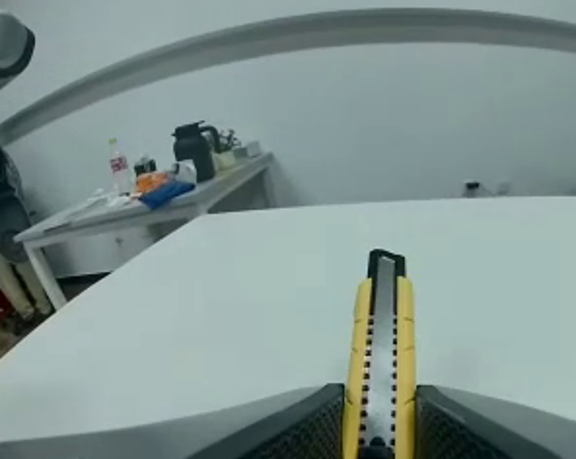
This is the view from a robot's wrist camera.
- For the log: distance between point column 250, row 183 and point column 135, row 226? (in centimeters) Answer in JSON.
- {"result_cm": 95.2}
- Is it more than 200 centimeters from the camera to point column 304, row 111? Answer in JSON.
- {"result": false}
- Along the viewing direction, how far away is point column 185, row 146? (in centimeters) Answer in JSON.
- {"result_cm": 116.2}
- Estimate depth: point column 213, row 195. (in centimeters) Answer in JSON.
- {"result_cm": 112.5}
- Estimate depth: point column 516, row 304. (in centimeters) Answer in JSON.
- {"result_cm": 20.1}
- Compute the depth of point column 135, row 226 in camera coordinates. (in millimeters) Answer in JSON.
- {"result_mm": 1064}
